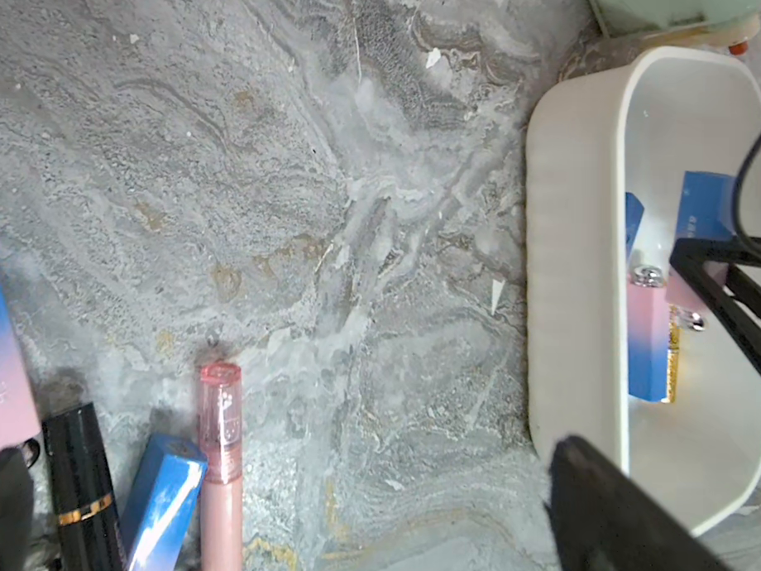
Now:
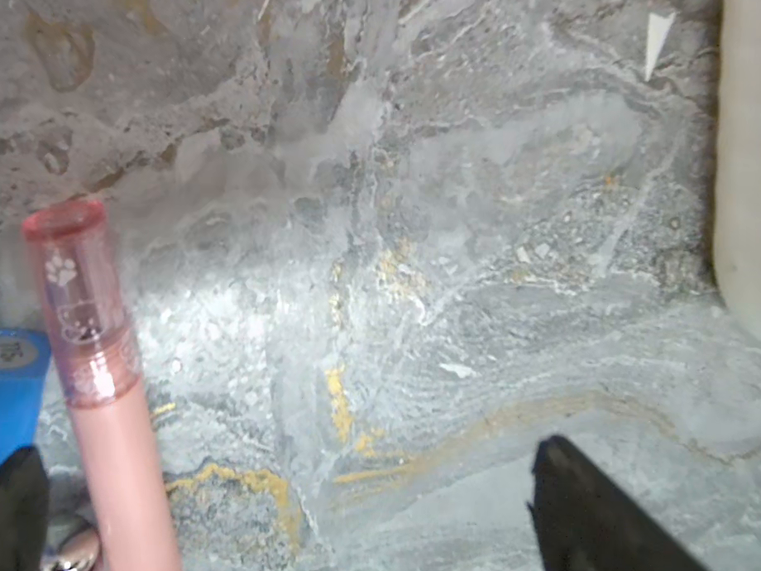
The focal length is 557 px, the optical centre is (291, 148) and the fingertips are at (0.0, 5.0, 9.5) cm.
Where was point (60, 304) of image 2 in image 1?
[221, 419]
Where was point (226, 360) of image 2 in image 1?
[275, 467]
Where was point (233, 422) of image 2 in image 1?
[273, 509]
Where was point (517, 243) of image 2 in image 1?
[428, 405]
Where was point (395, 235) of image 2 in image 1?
[367, 395]
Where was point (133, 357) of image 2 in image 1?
[241, 456]
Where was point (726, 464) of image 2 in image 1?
[543, 569]
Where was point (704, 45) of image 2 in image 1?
[519, 298]
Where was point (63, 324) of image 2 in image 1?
[221, 431]
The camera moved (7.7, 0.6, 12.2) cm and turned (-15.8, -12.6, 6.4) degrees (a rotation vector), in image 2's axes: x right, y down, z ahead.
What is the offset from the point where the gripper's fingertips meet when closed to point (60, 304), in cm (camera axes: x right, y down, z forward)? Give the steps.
Same point in image 1: (221, 419)
Lens distortion: small
Corrected for the turn = (221, 419) rotated by (15.8, 12.6, -6.4) degrees = (365, 247)
Parallax in x = 365 − 60 = 305 px
Pixels from centre = 365 − 291 = 74 px
Depth = (focal length × move right − pixels from centre × move ahead) ÷ parallax = (557 × 7.7 − 74 × 12.2) ÷ 305 = (4288.9 − 902.8) ÷ 305 = 3386.1 ÷ 305 = 11.1 cm
Right of the camera ≈ -4.6 cm
Down from the camera ≈ 2.9 cm
From the fingertips = (right, down, depth) − fingertips = (-4.6, 2.9, 11.1) − (0.0, 5.0, 9.5) = (-4.6, -2.1, 1.6) cm
Between the fingers? no
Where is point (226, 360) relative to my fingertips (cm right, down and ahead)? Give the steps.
Same point in image 1: (275, 467)
Lens distortion: small
Corrected for the turn = (275, 467) rotated by (15.8, 12.6, -6.4) degrees = (419, 285)
Parallax in x = 419 − 226 = 193 px
Pixels from centre = 419 − 291 = 128 px
Depth = (focal length × move right − pixels from centre × move ahead) ÷ parallax = (557 × 7.7 − 128 × 12.2) ÷ 193 = (4288.9 − 1561.6) ÷ 193 = 2727.3 ÷ 193 = 14.1 cm
Right of the camera ≈ -1.7 cm
Down from the camera ≈ 5.0 cm
From the fingertips = (right, down, depth) − fingertips = (-1.7, 5.0, 14.1) − (0.0, 5.0, 9.5) = (-1.7, 0.0, 4.6) cm
Between the fingers? no
